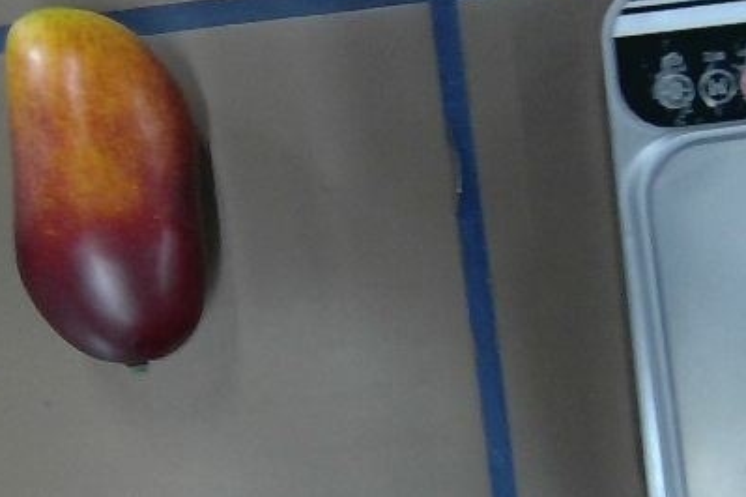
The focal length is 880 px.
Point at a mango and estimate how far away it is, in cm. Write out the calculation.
Location: (103, 135)
Edges: (98, 14), (117, 361)
Apparent size = √((117 − 98)² + (361 − 14)²) = 348 px
Real size ≈ 11.9 cm
Distance from the camera = focal length × real size / apparent size = 880 × 11.9 / 348 = 30.1 cm
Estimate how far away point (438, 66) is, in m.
0.329
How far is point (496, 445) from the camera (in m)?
0.350
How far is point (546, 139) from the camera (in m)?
0.332
